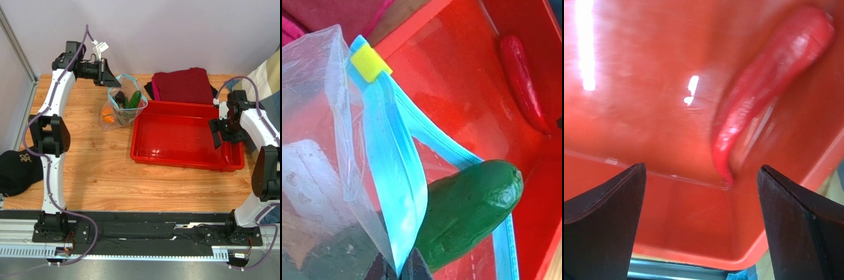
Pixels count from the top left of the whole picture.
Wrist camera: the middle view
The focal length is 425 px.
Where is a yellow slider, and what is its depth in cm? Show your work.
Position in the image: (369, 64)
Edges: (355, 49), (379, 75)
Size in pixels = √((379 − 355)² + (75 − 49)²) = 35 px
Physical size ≈ 1.5 cm
Distance = focal length × physical size / size in pixels = 425 × 1.5 / 35 = 18.2 cm
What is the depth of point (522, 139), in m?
0.60
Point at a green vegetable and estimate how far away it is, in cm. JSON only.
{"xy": [467, 210], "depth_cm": 21.8}
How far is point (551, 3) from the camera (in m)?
0.56
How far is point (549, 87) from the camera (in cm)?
59.9
